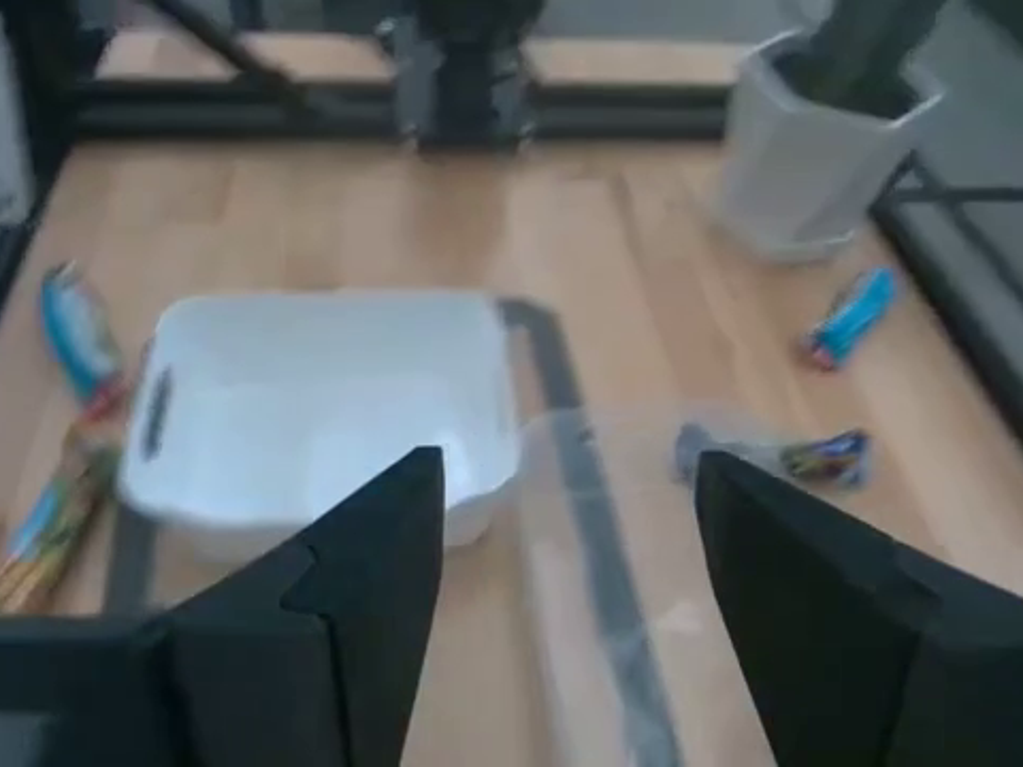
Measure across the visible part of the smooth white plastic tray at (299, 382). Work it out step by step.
True size ~ 20.1 cm
Edges: (129, 430), (517, 422)
Size in pixels = sqrt((517 - 129)**2 + (430 - 422)**2) = 388 px
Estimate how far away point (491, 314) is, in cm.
42.1
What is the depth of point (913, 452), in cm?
48.4
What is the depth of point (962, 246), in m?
1.96
